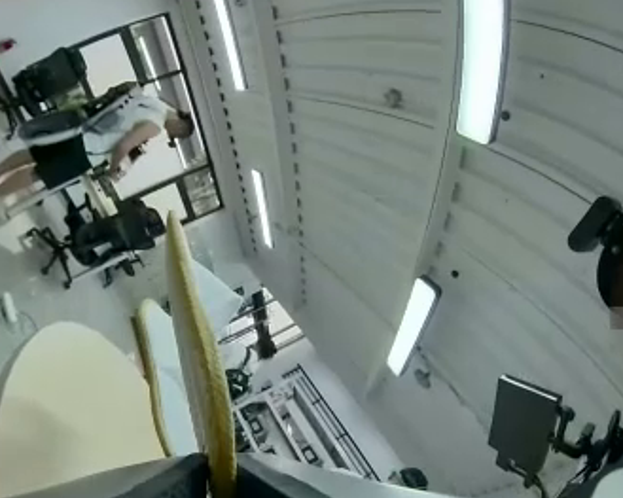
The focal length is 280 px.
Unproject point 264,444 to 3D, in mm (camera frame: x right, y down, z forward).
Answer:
(-481, 2502, 3144)

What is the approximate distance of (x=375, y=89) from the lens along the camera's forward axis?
2367 mm

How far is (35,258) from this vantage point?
70.21 inches

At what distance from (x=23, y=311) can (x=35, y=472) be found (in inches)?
76.03

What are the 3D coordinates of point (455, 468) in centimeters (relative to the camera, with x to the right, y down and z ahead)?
(200.8, 253.8, 297.0)

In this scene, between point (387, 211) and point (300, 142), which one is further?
point (300, 142)

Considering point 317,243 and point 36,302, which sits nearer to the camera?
point 36,302

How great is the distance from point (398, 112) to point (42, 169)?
2.646 meters

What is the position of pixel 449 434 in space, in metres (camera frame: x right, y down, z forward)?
(1.765, 2.022, 2.970)

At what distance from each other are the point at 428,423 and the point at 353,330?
1.626 metres

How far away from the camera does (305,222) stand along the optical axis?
4256 mm

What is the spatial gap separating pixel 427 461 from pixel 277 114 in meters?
4.818

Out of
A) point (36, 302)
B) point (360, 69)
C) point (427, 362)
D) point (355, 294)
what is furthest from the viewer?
point (355, 294)

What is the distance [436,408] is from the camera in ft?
10.124

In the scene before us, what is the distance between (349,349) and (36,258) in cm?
437.7

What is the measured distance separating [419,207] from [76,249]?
9.735ft

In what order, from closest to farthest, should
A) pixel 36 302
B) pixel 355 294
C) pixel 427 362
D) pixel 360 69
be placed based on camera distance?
pixel 36 302
pixel 360 69
pixel 427 362
pixel 355 294

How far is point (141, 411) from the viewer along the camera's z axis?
0.710 meters

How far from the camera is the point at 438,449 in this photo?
321.2 centimetres

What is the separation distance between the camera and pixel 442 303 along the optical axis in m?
2.635

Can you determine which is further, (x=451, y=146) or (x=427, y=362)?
(x=427, y=362)

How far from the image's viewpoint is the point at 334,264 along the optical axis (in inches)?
159.39

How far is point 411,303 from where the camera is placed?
2.394m
